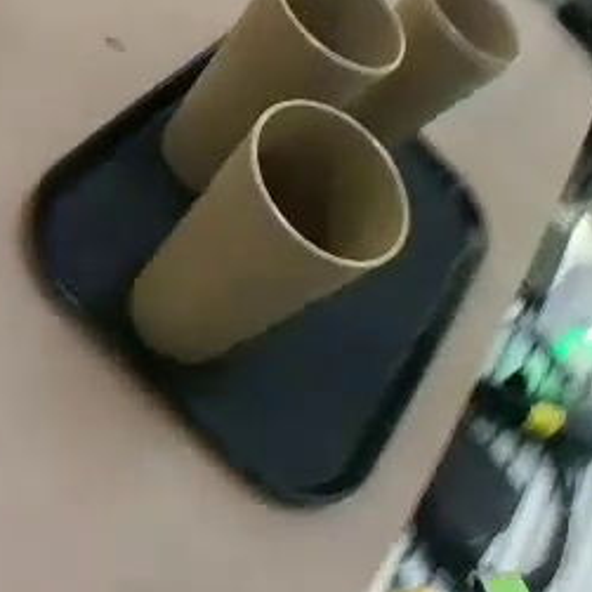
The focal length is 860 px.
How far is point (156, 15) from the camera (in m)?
0.59
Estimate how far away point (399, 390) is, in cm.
56.9
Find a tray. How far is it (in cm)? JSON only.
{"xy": [300, 406], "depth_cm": 52.1}
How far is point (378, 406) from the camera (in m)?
0.56
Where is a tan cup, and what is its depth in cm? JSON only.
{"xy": [262, 232], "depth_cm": 35.2}
